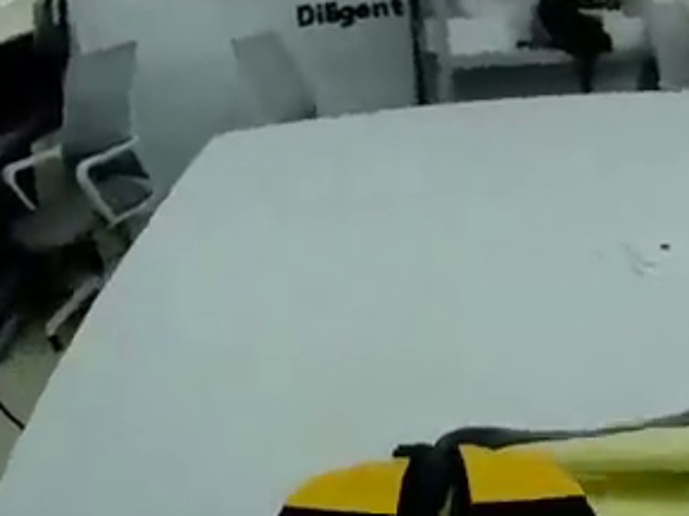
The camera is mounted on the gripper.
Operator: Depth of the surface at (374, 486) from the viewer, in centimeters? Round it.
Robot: 10 centimeters.
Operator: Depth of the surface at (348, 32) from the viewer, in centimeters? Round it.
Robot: 231 centimeters.
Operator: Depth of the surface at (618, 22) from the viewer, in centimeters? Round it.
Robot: 184 centimeters.
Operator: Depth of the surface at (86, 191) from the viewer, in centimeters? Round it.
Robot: 137 centimeters.
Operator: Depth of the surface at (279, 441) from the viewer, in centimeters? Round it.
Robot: 25 centimeters.
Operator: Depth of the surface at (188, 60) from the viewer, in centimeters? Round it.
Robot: 220 centimeters.
